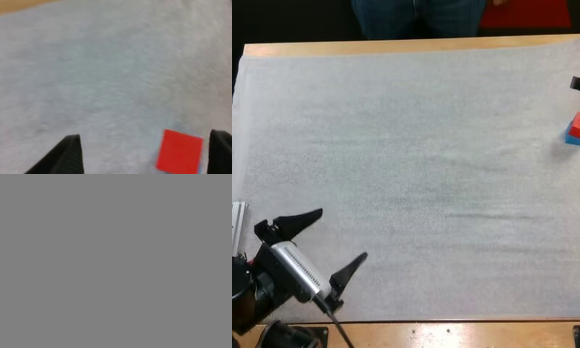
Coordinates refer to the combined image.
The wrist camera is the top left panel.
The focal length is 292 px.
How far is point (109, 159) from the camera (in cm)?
36.6
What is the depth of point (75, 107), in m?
0.393
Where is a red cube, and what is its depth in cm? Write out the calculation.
Position in the image: (179, 154)
Opposite edges: (159, 149), (199, 159)
Size in pixels = sqrt((199 - 159)^2 + (159 - 149)^2) = 41 px
True size ≈ 3.9 cm
Distance = focal length * true size / size in pixels = 292 * 3.9 / 41 = 27.8 cm
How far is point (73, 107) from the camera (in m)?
0.393
